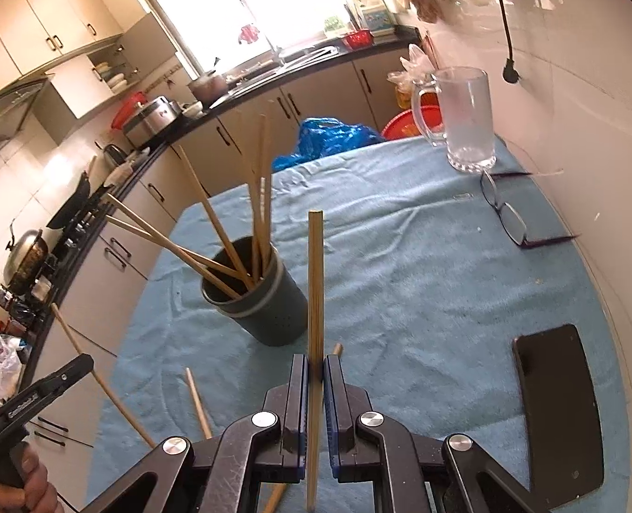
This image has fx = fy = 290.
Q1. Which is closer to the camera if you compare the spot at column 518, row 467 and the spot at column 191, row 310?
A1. the spot at column 518, row 467

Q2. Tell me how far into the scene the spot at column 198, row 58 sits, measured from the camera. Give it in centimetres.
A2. 153.4 cm

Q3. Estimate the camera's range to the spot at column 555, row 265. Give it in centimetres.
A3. 23.4 cm

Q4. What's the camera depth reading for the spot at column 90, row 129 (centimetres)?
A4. 134.0 cm

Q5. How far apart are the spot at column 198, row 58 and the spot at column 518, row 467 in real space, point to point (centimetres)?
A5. 232.1 cm

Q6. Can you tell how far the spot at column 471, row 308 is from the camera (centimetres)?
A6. 24.9 cm

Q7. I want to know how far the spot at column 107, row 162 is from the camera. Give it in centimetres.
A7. 144.5 cm

